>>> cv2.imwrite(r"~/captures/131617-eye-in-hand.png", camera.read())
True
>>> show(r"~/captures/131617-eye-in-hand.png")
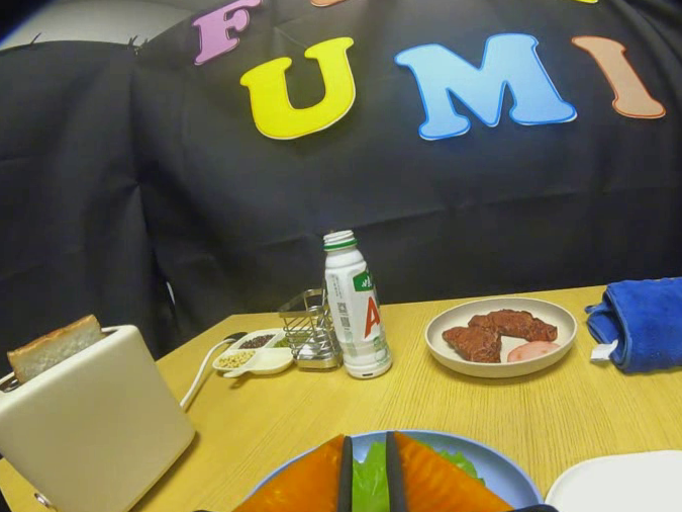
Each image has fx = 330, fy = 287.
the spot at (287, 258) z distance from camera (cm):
83.4
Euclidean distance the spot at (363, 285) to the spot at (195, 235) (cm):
72.5
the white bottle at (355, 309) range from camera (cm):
38.0
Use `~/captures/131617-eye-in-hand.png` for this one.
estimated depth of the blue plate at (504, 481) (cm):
14.7
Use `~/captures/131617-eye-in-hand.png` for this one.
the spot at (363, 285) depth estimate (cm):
38.1
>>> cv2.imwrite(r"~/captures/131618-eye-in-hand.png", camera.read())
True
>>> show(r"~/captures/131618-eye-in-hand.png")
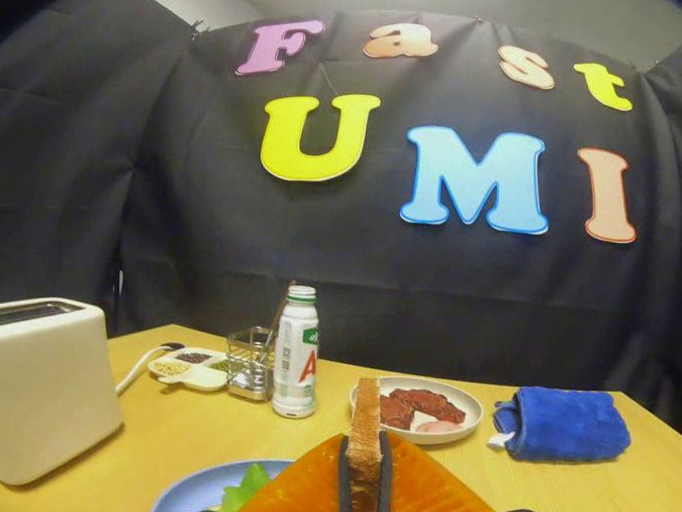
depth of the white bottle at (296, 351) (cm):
40.7
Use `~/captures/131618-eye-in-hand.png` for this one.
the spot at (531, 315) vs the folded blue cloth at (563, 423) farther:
spot at (531, 315)
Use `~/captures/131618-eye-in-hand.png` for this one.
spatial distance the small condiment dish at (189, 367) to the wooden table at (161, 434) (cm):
20.5
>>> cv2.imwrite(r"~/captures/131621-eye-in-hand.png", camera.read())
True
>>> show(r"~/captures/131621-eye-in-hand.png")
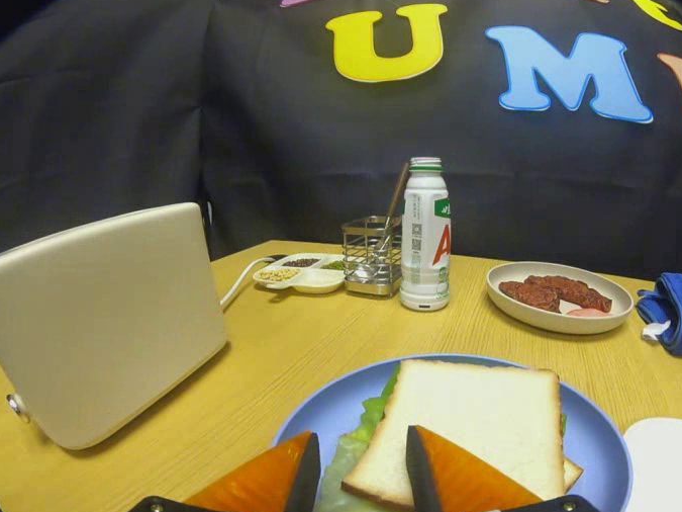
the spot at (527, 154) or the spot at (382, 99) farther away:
spot at (382, 99)
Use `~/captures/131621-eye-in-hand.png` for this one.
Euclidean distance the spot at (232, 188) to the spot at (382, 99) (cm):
53.3
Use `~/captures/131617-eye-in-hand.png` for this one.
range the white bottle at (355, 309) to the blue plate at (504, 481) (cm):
26.7
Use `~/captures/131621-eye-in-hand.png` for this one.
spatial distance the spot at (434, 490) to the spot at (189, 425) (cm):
19.6
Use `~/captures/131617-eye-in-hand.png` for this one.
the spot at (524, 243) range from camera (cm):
62.7
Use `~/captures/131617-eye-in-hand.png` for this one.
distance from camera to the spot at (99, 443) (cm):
17.6
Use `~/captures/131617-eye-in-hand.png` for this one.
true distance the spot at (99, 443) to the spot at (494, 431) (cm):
35.0
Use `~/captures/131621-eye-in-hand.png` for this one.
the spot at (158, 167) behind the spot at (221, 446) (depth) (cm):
68.0
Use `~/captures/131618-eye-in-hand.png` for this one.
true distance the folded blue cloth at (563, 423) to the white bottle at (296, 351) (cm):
36.4
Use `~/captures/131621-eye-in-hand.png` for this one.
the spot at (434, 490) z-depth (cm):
7.5
